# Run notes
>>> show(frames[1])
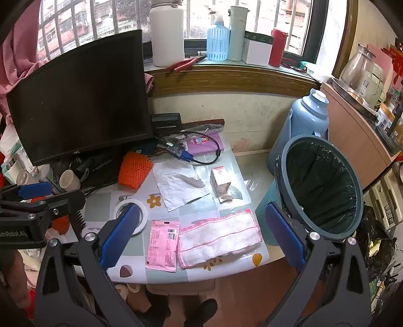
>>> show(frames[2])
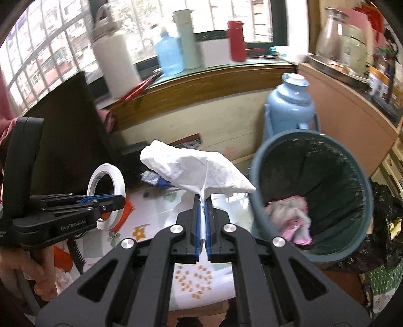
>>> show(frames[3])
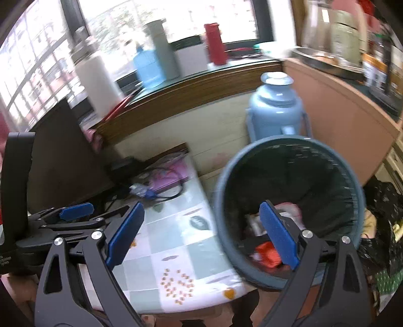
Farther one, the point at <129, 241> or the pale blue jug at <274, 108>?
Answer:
the pale blue jug at <274, 108>
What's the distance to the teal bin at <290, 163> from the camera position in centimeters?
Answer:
29.8 cm
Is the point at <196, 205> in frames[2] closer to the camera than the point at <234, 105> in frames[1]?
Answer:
yes
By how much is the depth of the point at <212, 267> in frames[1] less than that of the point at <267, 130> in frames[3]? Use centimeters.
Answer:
6.3 cm
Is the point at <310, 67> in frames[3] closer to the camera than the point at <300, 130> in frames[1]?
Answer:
yes
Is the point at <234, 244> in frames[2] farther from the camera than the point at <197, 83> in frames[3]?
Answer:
no
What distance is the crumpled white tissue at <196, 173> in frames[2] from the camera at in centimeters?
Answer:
11.3 cm
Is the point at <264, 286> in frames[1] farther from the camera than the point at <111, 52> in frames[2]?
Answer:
yes
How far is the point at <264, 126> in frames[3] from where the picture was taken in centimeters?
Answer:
35.6 cm
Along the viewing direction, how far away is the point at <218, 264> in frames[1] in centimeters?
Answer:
30.0 cm
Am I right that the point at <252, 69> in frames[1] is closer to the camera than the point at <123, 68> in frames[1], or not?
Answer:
no
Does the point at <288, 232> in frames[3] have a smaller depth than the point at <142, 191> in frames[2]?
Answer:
yes
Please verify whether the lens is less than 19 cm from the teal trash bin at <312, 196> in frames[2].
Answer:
no
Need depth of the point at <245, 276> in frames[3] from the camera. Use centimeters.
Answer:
15.3 cm
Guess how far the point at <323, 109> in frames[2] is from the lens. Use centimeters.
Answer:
36.0 cm
